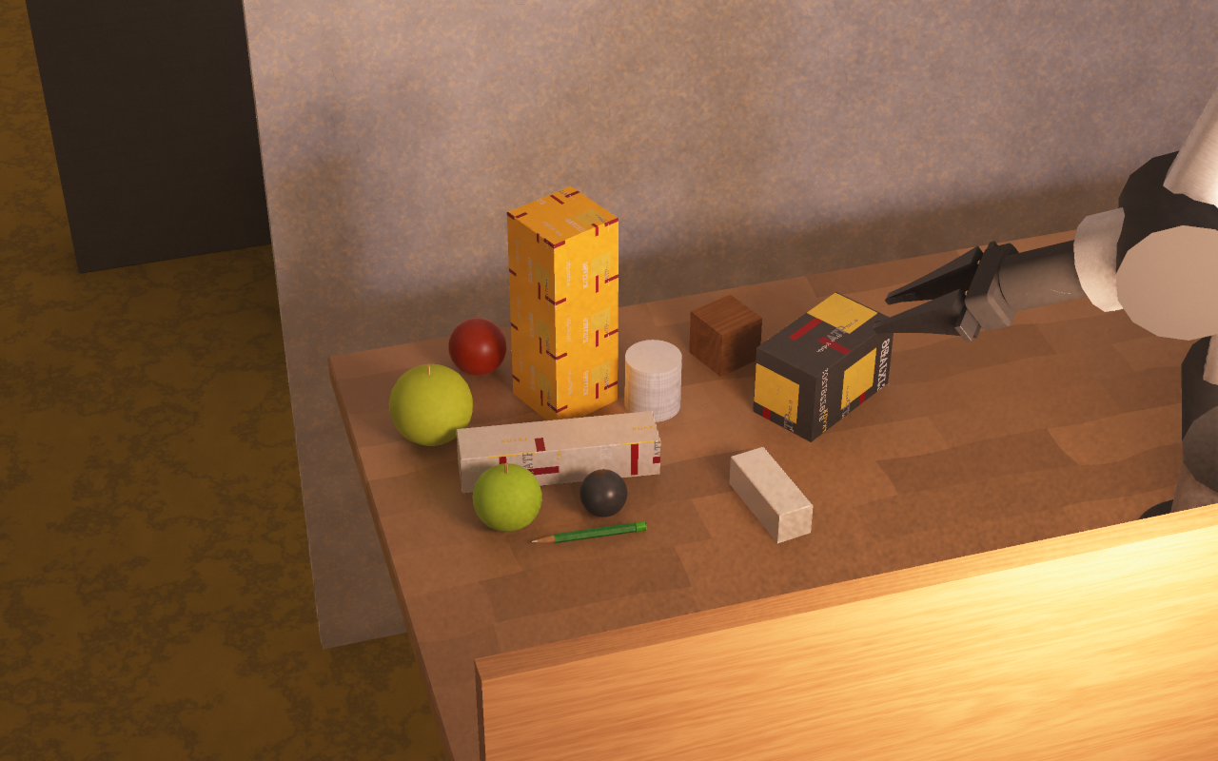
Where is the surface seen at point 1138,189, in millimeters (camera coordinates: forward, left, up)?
(1422, -385, 139)

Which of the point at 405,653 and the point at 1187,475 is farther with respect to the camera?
the point at 405,653

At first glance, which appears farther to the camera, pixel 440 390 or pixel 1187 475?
pixel 440 390

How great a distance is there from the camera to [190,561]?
278.0cm

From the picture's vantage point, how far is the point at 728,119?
2.326 metres

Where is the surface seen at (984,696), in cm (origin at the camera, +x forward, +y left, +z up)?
(137.2, -26.4, -22.2)

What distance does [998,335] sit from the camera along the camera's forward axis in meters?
1.976

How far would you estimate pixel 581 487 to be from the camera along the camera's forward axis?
5.707 ft

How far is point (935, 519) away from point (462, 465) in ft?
1.401

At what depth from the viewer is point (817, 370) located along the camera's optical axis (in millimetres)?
1799

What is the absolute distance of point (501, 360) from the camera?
74.96 inches

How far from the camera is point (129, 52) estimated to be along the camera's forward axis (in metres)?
3.144

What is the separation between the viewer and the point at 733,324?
1.904 metres

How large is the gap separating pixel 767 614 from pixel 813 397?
56.4cm

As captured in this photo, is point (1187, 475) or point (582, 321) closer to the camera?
point (1187, 475)

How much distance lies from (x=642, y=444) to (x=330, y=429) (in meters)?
0.752

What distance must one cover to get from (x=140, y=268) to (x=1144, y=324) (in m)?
2.307

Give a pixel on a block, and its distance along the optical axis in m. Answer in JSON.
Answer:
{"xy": [725, 335], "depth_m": 1.892}
